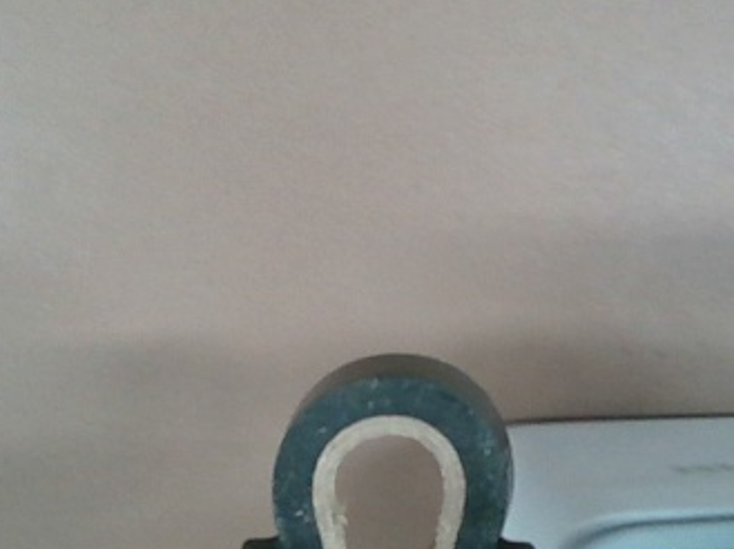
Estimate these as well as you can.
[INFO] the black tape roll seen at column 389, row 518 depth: 12 inches
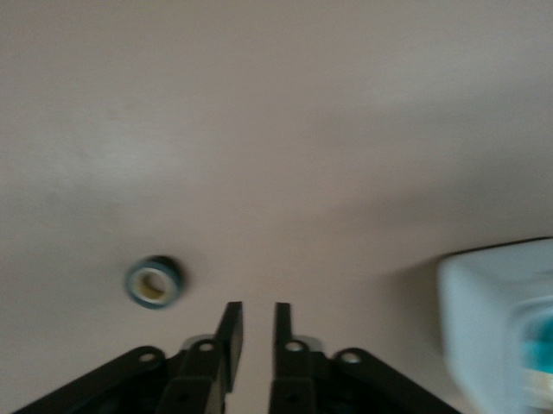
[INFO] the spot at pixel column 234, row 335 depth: 5 inches
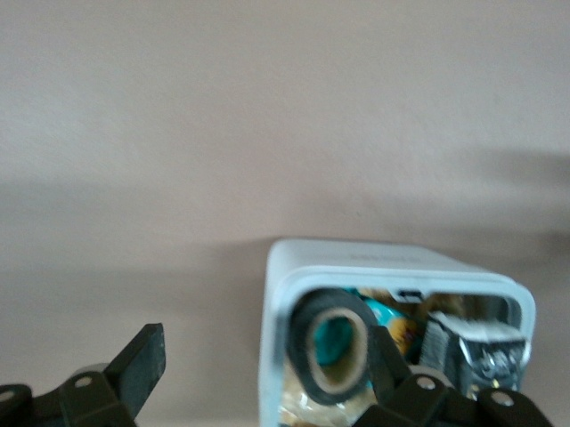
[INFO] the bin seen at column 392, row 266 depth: 8 inches
